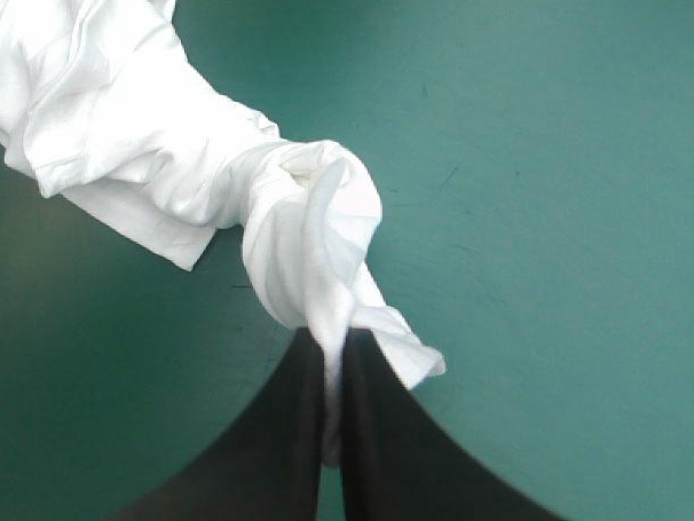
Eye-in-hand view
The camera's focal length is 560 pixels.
the white cloth at column 79, row 77 offset left or right of the jaws - 11 cm left
axial distance tip to the white cloth at column 79, row 77 - 14 cm
vertical end effector jog to the white cloth at column 79, row 77 in wrist frame - 4 cm up
